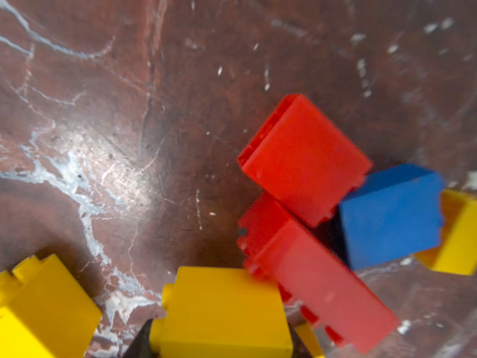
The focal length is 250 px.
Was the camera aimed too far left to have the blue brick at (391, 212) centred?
Yes.
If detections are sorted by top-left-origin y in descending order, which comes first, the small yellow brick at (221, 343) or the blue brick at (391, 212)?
The small yellow brick.
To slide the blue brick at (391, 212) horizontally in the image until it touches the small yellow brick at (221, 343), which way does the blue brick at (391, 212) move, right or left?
Left.
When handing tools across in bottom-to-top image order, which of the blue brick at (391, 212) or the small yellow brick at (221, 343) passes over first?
The small yellow brick.
